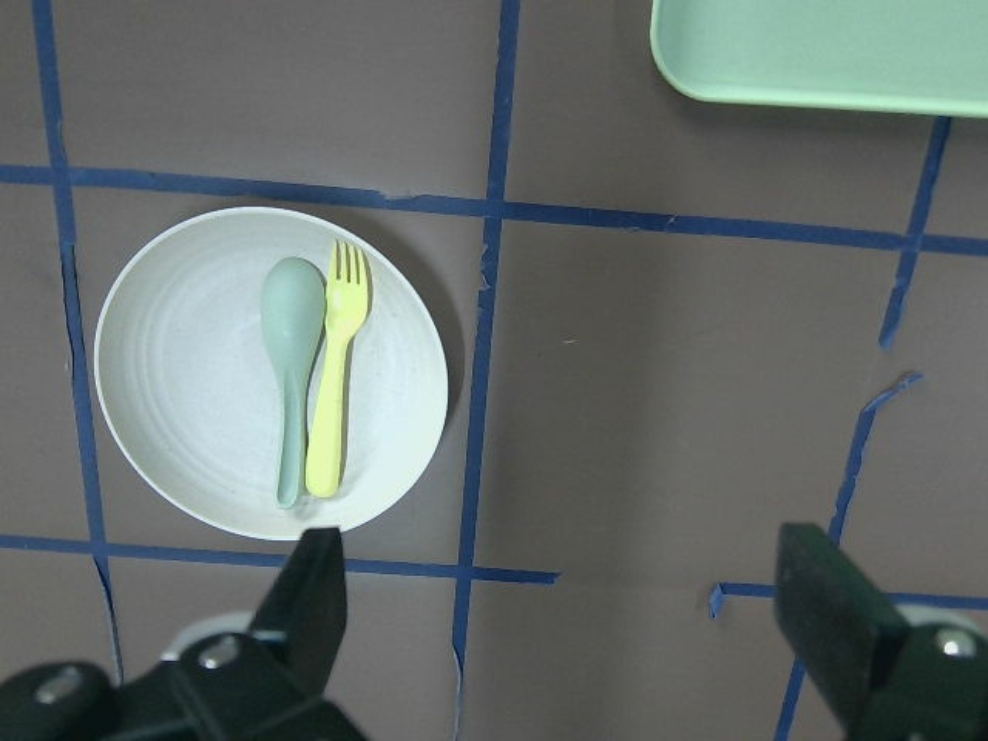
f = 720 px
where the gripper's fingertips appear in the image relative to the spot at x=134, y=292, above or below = Below.
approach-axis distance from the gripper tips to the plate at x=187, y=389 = 267 mm.
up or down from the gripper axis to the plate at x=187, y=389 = Down.
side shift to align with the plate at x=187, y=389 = Left: 208 mm.
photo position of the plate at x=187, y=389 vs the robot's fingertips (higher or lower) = Higher.
